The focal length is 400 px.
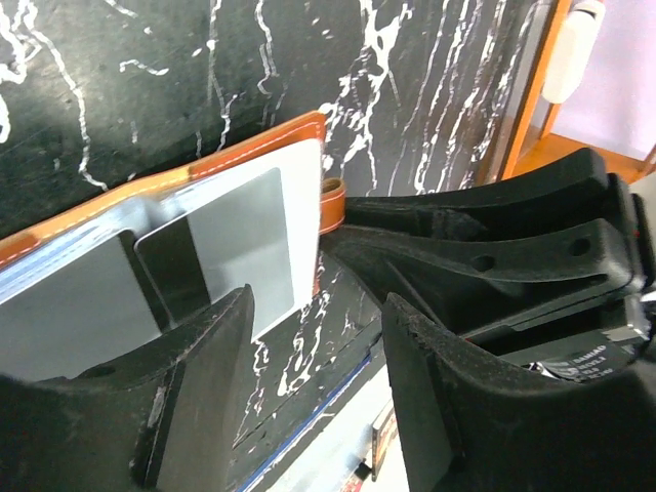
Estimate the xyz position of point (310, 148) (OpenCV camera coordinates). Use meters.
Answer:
(-0.004, -0.036, 0.146)

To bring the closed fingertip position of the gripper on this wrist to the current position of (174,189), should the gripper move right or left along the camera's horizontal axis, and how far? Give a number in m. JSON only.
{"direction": "left", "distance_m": 0.041}

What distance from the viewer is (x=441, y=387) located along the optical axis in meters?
0.079

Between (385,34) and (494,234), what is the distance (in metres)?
0.105

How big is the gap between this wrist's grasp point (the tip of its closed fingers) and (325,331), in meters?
0.154

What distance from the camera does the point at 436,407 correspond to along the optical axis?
8.2cm

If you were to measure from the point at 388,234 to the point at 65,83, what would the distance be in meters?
0.130

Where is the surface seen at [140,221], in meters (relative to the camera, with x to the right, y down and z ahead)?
(-0.050, -0.008, 0.112)

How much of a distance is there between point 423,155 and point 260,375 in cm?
19.1

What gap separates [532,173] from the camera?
0.175 metres

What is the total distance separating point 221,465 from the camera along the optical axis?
111mm

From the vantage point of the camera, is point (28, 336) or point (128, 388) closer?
point (128, 388)

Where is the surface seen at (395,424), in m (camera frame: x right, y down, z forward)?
(0.149, 0.353, 0.802)

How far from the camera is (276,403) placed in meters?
0.285

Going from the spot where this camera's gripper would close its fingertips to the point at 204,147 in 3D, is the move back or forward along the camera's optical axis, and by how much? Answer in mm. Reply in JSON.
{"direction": "back", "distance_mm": 18}

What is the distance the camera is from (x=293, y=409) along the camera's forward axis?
1.059 ft

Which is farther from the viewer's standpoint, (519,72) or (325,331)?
(519,72)

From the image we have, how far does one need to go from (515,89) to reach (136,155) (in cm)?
41.4

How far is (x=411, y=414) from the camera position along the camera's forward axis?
0.104 meters

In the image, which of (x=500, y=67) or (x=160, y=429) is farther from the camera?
(x=500, y=67)

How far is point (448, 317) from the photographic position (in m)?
0.184

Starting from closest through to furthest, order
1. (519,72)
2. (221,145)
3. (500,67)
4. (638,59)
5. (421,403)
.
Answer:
(421,403), (221,145), (500,67), (519,72), (638,59)

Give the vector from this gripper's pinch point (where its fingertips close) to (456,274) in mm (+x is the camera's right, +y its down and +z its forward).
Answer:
(61, -8, 26)

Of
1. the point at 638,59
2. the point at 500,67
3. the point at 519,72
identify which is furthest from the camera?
the point at 638,59

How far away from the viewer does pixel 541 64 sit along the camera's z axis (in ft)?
1.197

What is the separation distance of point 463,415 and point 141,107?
0.106m
